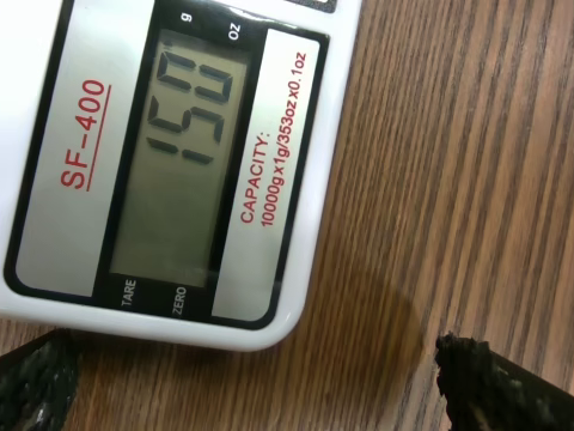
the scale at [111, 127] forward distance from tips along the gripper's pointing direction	0.008 m
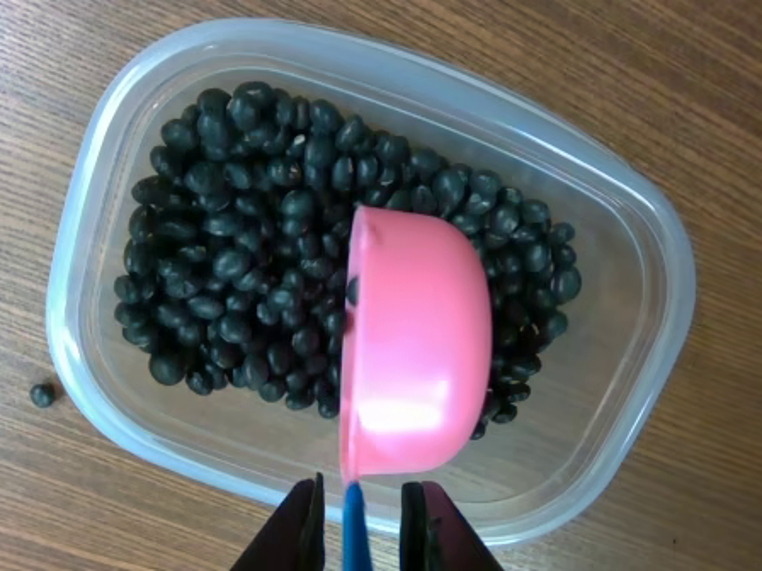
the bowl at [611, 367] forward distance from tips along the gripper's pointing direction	0.129 m
